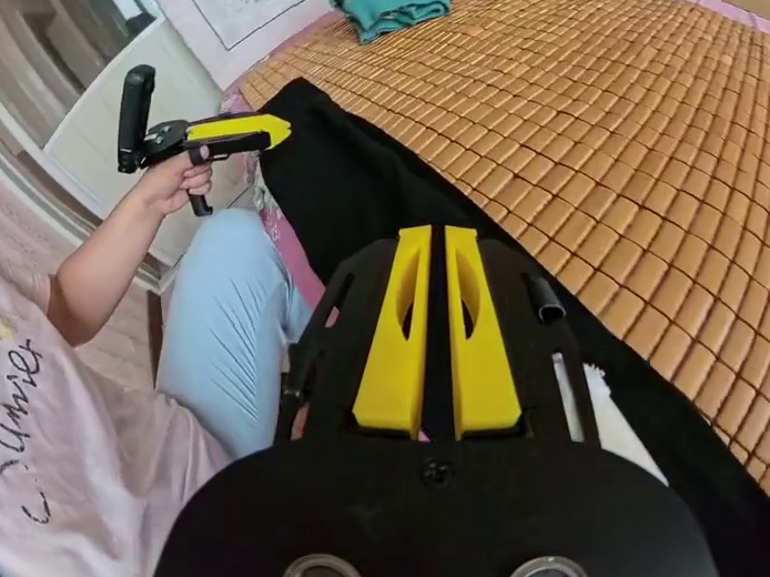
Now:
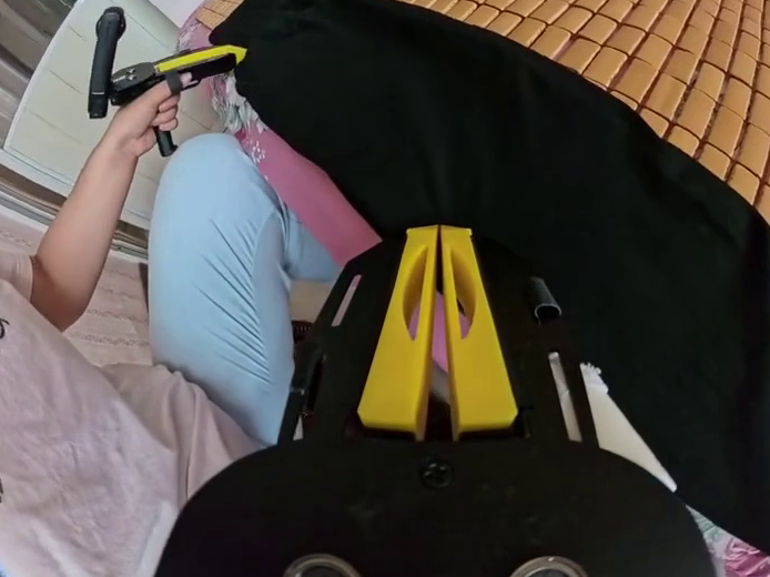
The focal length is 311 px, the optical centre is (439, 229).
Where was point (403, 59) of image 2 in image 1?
[384, 187]
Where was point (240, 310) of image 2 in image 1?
[241, 353]
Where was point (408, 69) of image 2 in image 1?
[386, 197]
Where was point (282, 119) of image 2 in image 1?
[294, 216]
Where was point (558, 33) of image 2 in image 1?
[502, 174]
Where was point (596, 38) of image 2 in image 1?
[530, 178]
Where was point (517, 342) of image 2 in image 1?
on the gripper
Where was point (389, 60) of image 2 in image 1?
[375, 186]
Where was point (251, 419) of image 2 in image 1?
[233, 443]
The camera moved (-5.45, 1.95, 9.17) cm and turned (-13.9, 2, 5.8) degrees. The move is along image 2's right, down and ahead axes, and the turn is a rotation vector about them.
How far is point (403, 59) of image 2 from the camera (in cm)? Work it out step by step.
In image 1: (384, 187)
Lens distortion: too large to triangulate
Depth by eye ≈ 24.5 cm
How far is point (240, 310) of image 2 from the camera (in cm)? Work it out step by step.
In image 1: (241, 353)
Lens distortion: too large to triangulate
Depth by eye ≈ 33.0 cm
